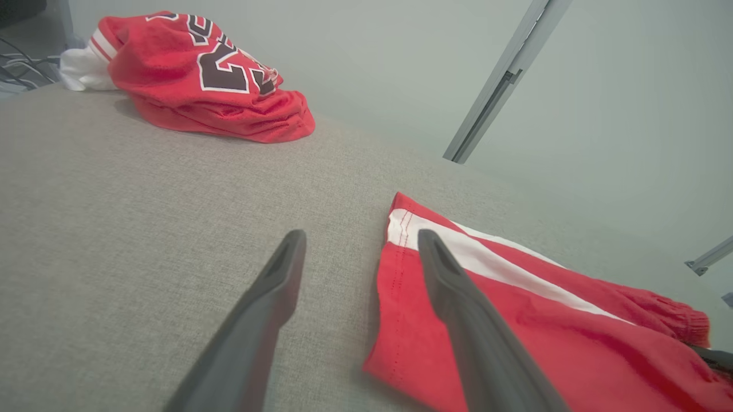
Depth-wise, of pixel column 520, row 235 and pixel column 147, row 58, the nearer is pixel column 147, row 58.
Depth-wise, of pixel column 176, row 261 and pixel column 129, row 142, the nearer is pixel column 176, row 261.
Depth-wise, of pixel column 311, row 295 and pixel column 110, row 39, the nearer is pixel column 311, row 295.
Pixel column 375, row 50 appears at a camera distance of 0.620 m.
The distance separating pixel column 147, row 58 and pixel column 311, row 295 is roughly 0.234 m.
